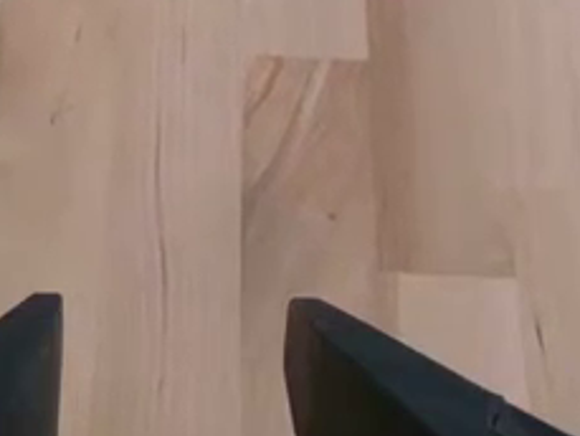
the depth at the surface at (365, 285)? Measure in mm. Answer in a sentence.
From the viewpoint of this photo, the surface at (365, 285) is 287 millimeters away.
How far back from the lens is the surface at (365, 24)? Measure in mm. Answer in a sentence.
The z-distance from the camera to the surface at (365, 24) is 319 millimeters.
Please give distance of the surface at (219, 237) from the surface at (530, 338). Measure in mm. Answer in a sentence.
Taking depth into account, the surface at (219, 237) and the surface at (530, 338) are 106 millimeters apart.
